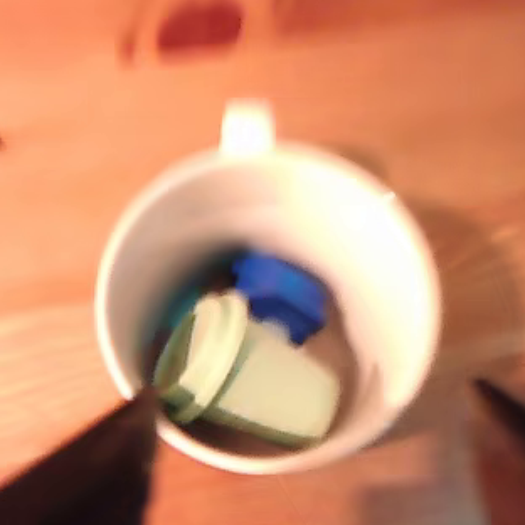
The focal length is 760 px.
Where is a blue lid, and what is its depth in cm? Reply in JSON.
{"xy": [285, 295], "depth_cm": 22.6}
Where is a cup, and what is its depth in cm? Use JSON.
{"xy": [296, 202], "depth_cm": 21.3}
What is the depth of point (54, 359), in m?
0.253
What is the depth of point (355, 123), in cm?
29.7
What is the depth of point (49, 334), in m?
0.256
